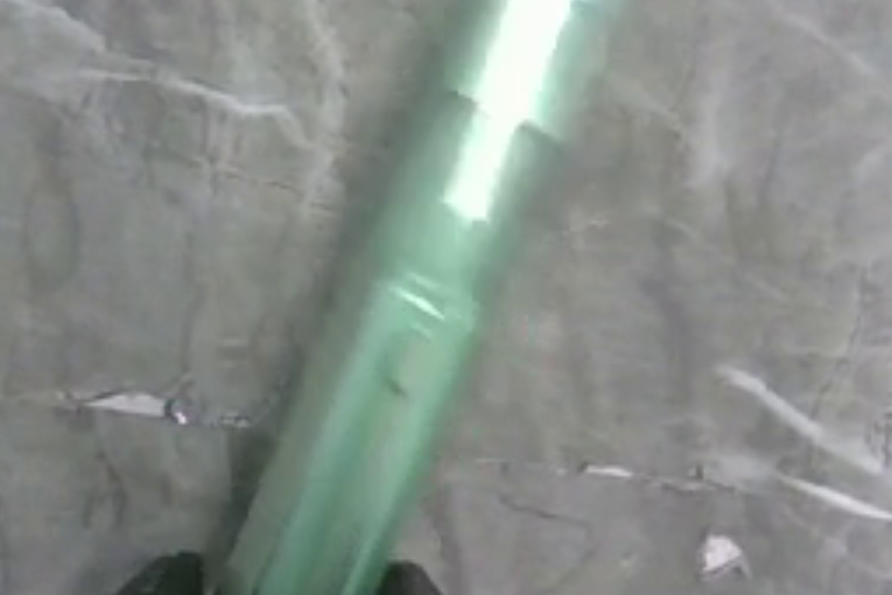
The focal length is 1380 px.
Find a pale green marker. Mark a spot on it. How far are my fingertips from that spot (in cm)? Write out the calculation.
Where the fingertips would meet: pixel (281, 590), depth ≈ 14.9 cm
Pale green marker: pixel (508, 75), depth ≈ 12.8 cm
Forward = object depth − fingertip depth = 12.8 − 14.9 = -2.1 cm
Right of the fingertips ≈ 2.2 cm
Down from the fingertips ≈ -5.0 cm
Straight-line distance = √(forward² + right² + down²) = √((-2.1)² + 2.2² + (-5.0)²) = 5.9 cm
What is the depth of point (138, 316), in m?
0.145
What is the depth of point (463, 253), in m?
0.130
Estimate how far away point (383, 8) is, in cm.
13.7
